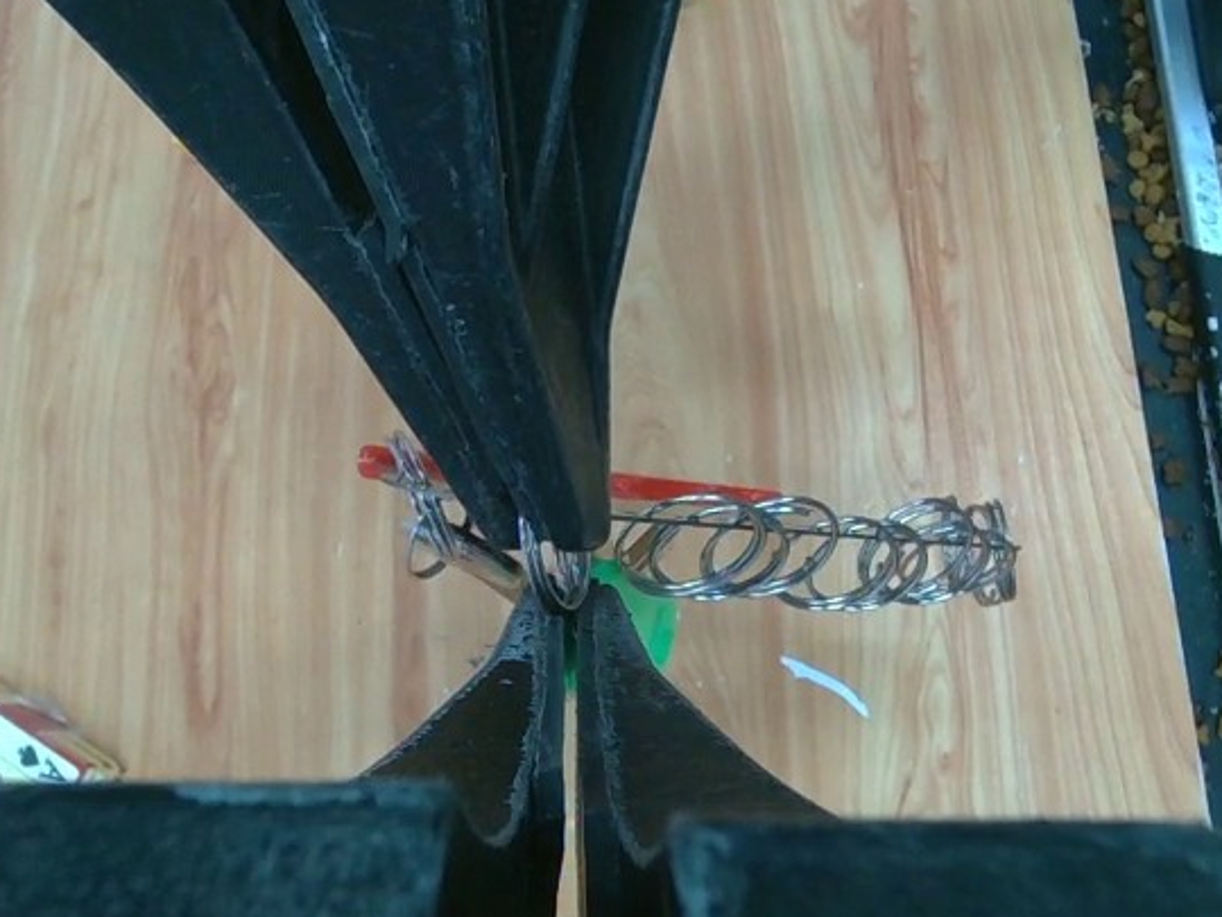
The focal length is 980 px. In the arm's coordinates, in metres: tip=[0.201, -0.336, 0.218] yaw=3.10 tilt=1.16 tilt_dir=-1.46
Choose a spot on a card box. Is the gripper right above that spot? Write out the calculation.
Card box: pixel (3, 741)
Where the gripper would land: (770, 676)
Error right in the picture ≈ -0.310 m
Error up in the picture ≈ -0.027 m
Picture right, in the arm's axes = (cos(yaw), sin(yaw)) = (cos(3.10), sin(3.10)) = (-0.999, 0.042)
Picture up, in the arm's axes = (-sin(yaw), cos(yaw)) = (-0.042, -0.999)
Move = error right × picture right + error up × picture up = -0.310 × (-0.999, 0.042) + (-0.027) × (-0.042, -0.999) = (0.311, 0.014) m
Target = tip + move = (0.201, -0.336) + (0.311, 0.014) = (0.512, -0.322) m
Distance to move = √(0.311² + 0.014²) = 0.311 m
Lined up (within 0.02 m)? 0.311 ≥ 0.02, so no
